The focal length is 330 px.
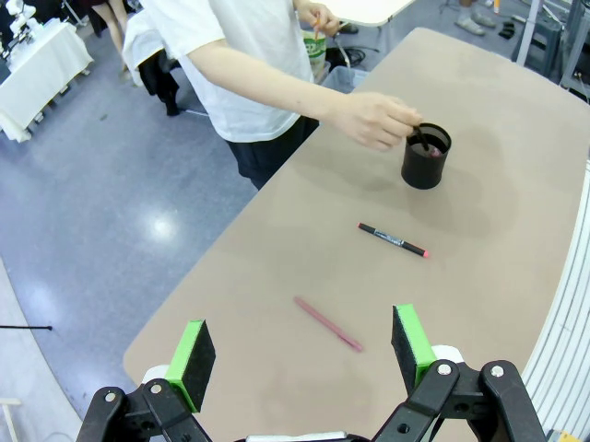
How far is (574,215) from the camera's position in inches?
20.53

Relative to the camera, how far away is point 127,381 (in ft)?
4.733

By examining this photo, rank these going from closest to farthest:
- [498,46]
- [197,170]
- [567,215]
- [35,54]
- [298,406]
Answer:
[298,406], [567,215], [197,170], [498,46], [35,54]

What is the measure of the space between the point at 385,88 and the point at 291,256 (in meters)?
0.479

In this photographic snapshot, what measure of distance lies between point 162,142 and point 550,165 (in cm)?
224.2

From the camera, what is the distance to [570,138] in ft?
1.975

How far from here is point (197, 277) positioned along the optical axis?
0.608m

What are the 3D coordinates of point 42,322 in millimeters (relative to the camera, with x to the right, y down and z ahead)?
(-1656, 635, 1680)

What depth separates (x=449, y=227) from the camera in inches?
22.33

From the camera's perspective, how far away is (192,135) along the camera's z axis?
2150 millimetres

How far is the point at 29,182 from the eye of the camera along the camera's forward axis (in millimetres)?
2378

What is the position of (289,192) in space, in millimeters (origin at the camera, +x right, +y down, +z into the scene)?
(-11, -65, 660)

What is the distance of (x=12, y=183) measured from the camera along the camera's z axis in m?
2.461

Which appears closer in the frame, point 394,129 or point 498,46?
point 394,129

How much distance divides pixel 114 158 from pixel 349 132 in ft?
7.419

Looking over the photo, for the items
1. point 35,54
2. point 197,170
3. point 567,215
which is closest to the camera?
point 567,215

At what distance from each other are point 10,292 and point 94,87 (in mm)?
2245

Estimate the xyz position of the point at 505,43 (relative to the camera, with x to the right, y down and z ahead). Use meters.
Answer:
(1.828, -1.588, 2.192)

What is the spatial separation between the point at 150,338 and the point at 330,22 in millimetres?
778

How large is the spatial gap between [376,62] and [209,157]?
4.422 feet

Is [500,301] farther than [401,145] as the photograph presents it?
No

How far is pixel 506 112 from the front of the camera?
0.664 m
